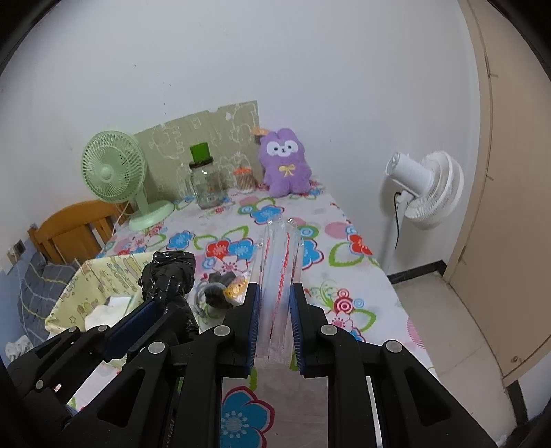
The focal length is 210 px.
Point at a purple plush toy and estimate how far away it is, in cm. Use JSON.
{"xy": [288, 174], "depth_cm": 55.9}
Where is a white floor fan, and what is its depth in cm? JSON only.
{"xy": [431, 184], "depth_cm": 52.7}
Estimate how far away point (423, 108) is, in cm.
56.0
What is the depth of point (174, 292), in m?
0.136
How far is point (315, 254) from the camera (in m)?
0.370
